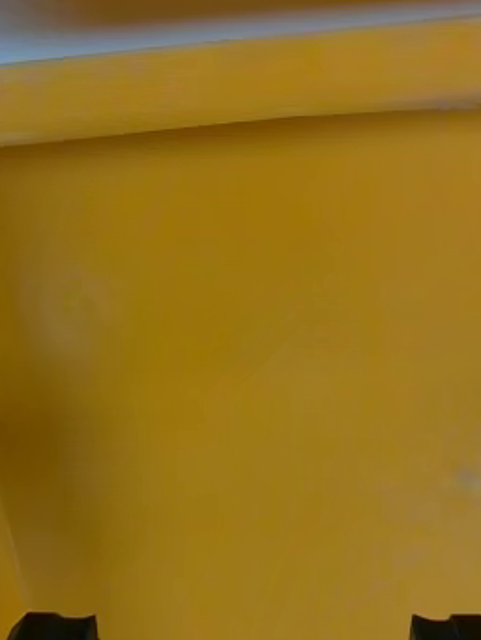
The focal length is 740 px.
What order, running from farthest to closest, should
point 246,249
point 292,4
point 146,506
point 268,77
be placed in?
point 146,506 → point 246,249 → point 292,4 → point 268,77

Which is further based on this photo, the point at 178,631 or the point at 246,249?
the point at 178,631

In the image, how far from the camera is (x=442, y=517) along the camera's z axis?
252 mm

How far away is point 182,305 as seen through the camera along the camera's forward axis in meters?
0.224

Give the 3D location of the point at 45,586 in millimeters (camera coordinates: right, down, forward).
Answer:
(-69, 94, 268)

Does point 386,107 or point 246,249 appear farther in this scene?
point 246,249

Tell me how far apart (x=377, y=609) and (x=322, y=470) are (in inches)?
2.45

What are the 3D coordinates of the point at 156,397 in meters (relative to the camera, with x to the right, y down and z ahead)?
(-0.027, 0.024, 0.237)

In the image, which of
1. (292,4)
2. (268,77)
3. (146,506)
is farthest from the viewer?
(146,506)

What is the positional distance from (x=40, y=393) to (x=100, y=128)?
0.120 m

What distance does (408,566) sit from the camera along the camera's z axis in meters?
0.260

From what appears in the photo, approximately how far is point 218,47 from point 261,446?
0.468 ft

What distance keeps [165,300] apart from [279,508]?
0.083 meters

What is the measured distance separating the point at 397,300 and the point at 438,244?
2.1 centimetres

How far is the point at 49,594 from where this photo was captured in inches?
10.61

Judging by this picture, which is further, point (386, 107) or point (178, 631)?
point (178, 631)

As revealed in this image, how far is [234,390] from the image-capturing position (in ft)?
0.770

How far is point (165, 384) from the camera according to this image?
0.235 metres

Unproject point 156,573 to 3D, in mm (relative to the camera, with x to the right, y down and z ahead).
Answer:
(-29, 89, 264)

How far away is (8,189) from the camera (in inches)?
8.33

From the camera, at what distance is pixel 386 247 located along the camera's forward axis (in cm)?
21.5

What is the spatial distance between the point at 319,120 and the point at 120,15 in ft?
0.198

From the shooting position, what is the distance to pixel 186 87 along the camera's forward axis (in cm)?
13.6
